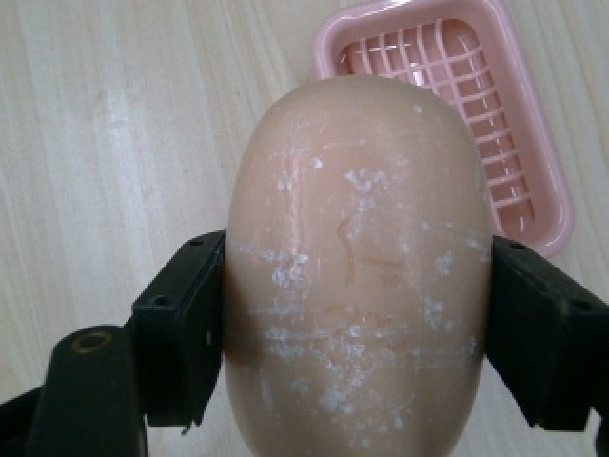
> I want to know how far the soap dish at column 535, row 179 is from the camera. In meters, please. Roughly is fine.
0.17 m
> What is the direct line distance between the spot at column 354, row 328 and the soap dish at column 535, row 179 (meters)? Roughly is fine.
0.14 m
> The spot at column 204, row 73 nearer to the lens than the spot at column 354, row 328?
no
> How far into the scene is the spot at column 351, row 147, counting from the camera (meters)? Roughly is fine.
0.07 m
